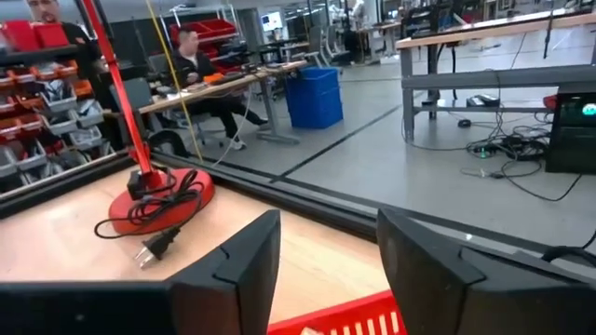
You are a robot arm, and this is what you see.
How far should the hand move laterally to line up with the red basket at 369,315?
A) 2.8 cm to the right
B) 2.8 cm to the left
A

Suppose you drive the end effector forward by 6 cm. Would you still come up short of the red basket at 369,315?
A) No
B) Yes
A

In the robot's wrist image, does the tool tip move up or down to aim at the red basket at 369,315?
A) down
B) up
A

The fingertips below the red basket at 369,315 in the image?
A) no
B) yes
A

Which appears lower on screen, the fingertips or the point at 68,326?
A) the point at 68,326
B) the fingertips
A

